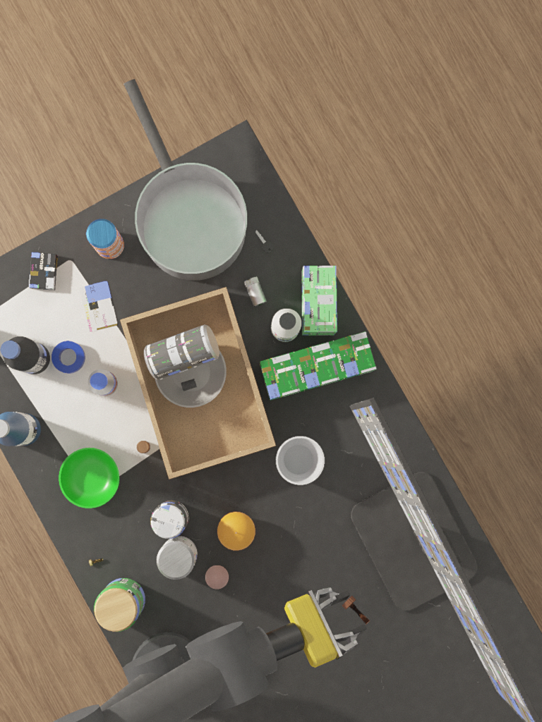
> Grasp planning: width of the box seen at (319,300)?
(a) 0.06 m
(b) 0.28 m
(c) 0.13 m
(a)
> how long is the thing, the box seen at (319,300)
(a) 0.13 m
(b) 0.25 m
(a)
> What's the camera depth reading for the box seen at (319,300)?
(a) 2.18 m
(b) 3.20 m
(a)
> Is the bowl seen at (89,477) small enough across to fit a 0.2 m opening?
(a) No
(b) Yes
(b)
